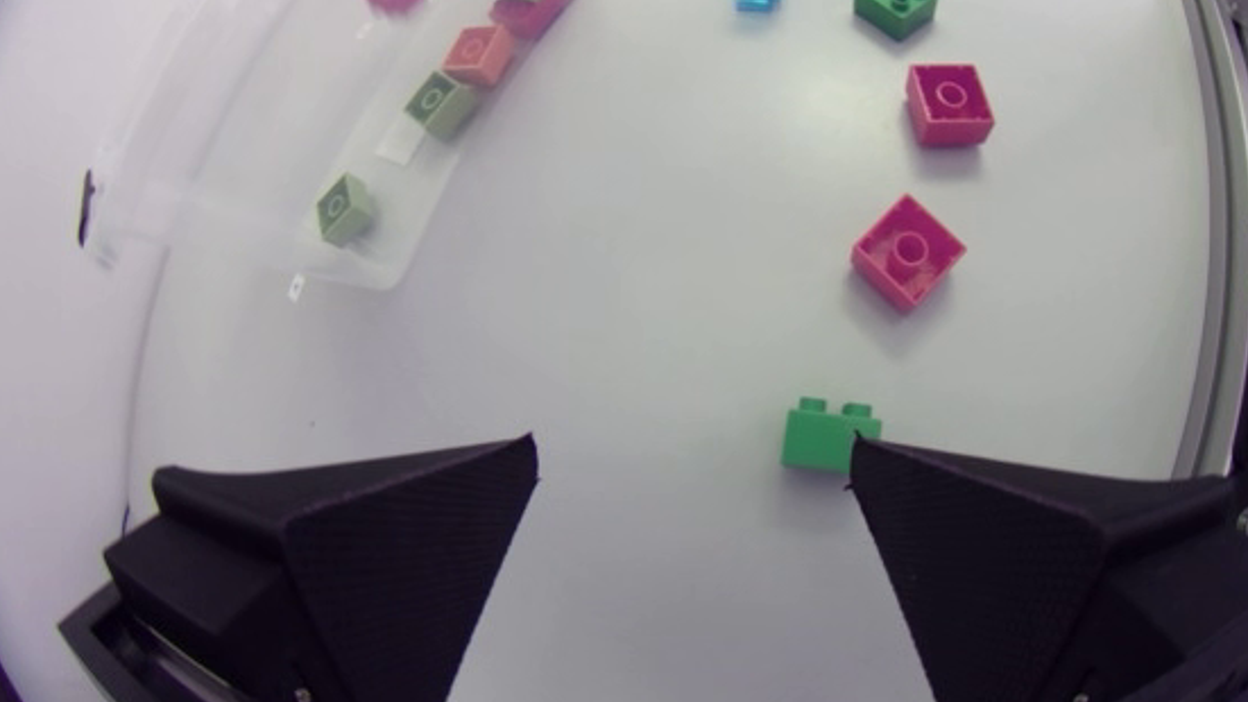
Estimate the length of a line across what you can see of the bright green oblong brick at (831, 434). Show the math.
Actual span ≈ 2.0 cm
Opposite edges: (826, 473), (835, 412)
Span in pixels = √((835 - 826)² + (473 - 412)²) = 62 px
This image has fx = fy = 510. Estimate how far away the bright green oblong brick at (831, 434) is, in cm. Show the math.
Depth = focal length × actual span / span in pixels = 510 × 2.0 / 62 = 16.5 cm
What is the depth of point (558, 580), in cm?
20.0
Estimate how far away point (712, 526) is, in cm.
19.2
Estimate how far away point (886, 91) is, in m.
0.21
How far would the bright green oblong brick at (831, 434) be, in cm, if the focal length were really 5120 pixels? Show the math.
Depth = focal length × actual span / span in pixels = 5120 × 2.0 / 62 = 165.2 cm
